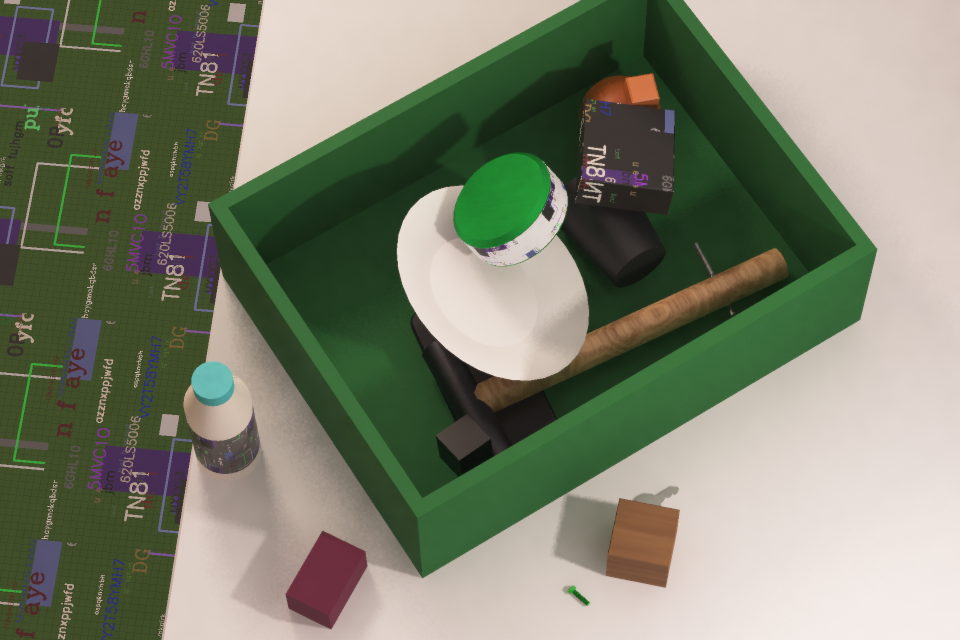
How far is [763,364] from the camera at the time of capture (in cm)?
219.1

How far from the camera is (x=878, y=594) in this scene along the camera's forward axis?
2.14 m

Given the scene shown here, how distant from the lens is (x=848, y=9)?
2.36 m

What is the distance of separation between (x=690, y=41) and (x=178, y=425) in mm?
1105

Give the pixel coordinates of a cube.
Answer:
(641, 91)

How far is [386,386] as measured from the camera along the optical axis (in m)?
2.21

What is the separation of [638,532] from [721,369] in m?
0.14

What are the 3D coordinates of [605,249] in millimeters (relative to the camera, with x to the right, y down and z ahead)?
(96, -54, 2203)

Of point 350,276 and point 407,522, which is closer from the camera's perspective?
point 407,522

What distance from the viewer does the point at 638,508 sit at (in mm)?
2119

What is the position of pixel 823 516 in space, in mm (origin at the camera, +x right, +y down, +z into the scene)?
(259, 148, 2163)

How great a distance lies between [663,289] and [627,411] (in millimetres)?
171

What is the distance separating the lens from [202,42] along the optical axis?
3.37m

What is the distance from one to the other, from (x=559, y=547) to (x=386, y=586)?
0.13 m

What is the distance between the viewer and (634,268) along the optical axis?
221.2cm

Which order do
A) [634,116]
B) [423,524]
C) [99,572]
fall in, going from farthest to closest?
[99,572], [634,116], [423,524]

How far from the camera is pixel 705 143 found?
2302mm

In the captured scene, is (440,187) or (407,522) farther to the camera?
(440,187)
